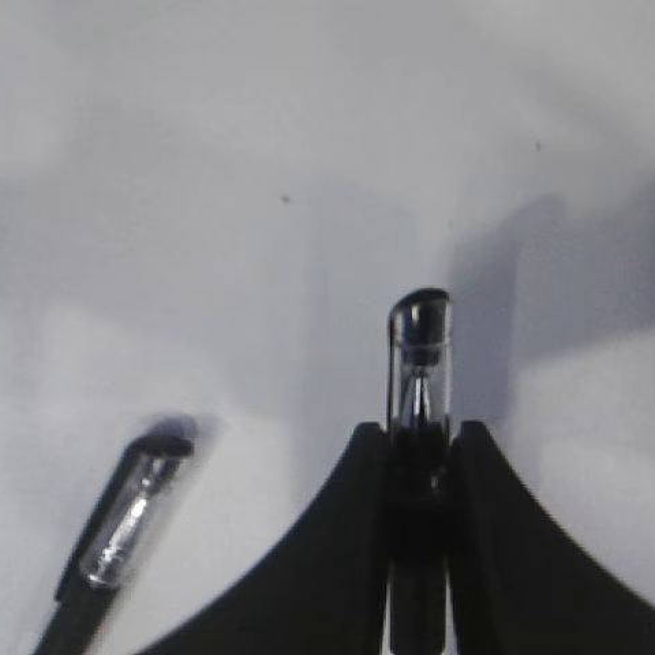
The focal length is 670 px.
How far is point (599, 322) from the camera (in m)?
0.133
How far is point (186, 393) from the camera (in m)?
0.144
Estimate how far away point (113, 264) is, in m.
0.139
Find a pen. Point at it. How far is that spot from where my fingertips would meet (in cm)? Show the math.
Where the fingertips would meet: at (416, 441), depth ~ 12.1 cm
Pen: at (103, 558), depth ~ 14.5 cm
Forward = object depth - fingertip depth = 14.5 - 12.1 = 2.4 cm
Right of the fingertips ~ -6.7 cm
Down from the fingertips ~ 3.0 cm
Total distance = sqrt(forward**2 + right**2 + down**2) = sqrt(2.4**2 + (-6.7)**2 + 3.0**2) = 7.7 cm
